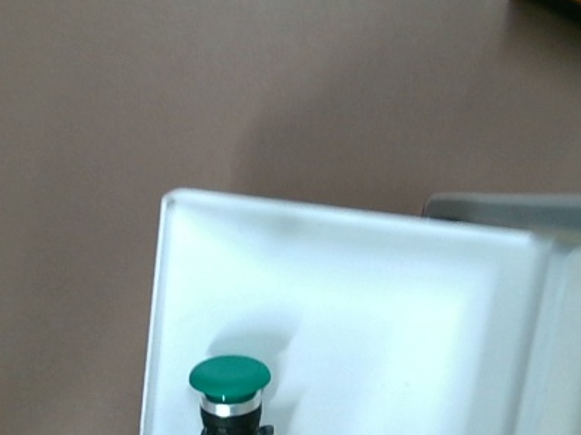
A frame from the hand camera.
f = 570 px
**Question:** How far would I have to move to get from the point seen at <399, 323> to the spot at <388, 253> in a straight line (cm)? A rough figure will do.
**Answer:** About 4 cm.

**Question:** How far from the camera would you say the point seen at <399, 323> is (cm)? A rough figure will do.
**Answer:** About 29 cm.

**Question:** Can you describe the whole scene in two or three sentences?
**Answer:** A white, shallow tray-like object with raised edges fills the lower right part of the view, and a plain brown surface fills most of the rest. At the bottom, a rounded green cap with a silver band and a black base shows against the white. Part of a grey object sticks out from behind the white one on the right.

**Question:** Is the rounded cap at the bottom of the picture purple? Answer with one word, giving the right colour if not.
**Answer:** Green

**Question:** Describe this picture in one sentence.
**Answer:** A rounded green cap on a silver and black base stands out against a white tray-like surface with raised edges, with a plain brown surface beyond it.

